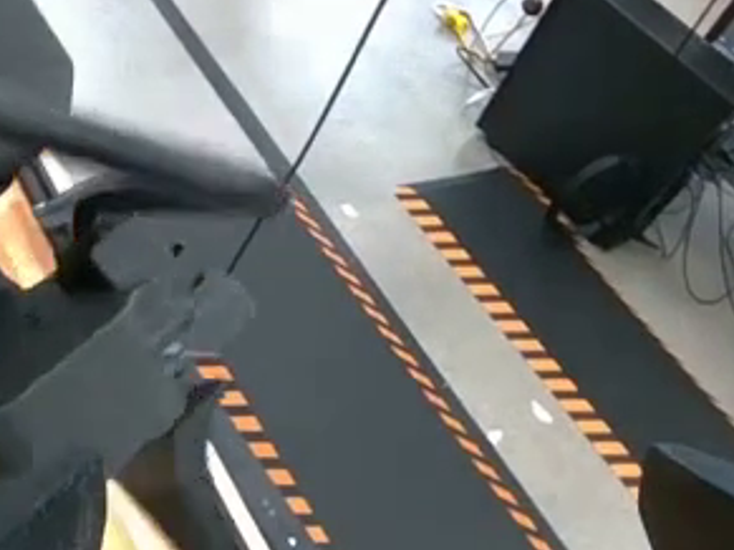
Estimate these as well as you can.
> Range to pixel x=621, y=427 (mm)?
2059 millimeters.
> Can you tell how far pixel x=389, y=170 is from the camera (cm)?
241.3 centimeters.
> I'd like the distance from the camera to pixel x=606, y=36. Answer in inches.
91.6 inches.
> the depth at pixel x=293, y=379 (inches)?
68.6 inches.
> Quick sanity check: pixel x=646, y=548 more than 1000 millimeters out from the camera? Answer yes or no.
Yes.
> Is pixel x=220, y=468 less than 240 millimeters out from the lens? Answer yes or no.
No.
